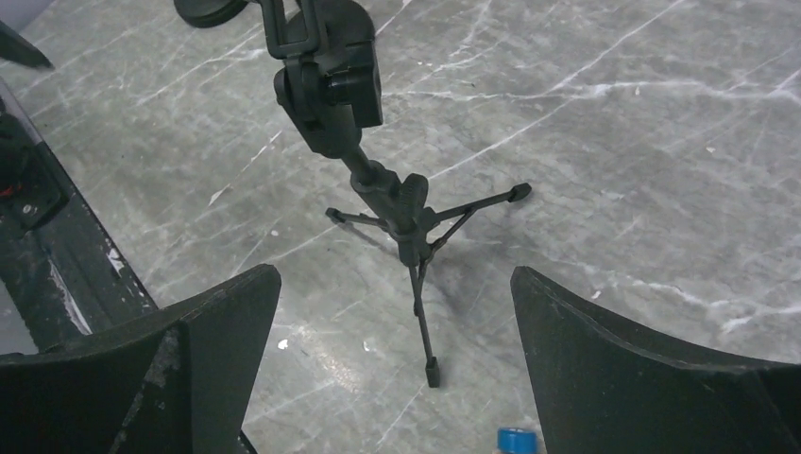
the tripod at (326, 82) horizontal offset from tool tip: 22 millimetres left
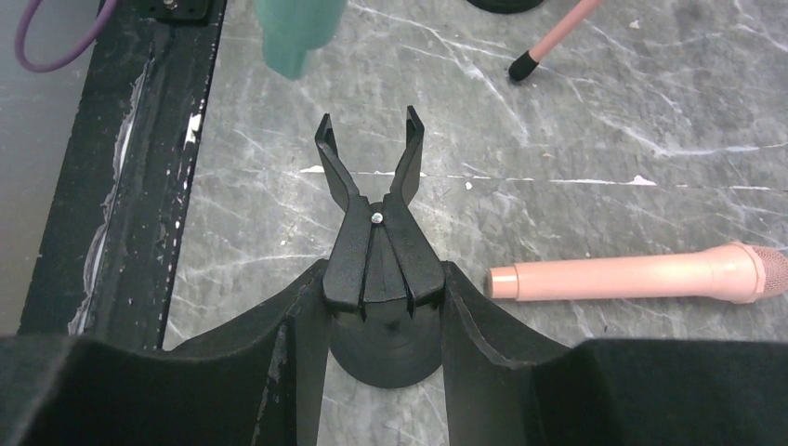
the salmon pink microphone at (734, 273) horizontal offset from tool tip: 266 millimetres right
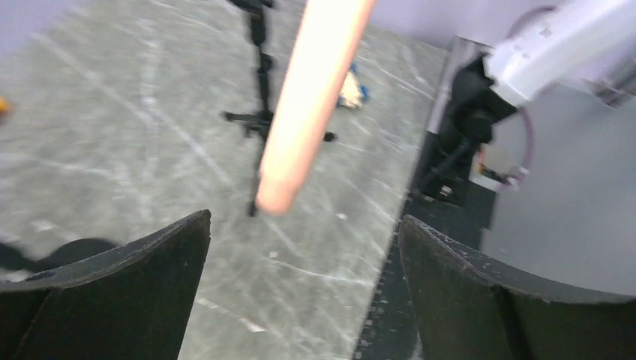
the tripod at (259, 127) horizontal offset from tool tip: 71 millimetres left
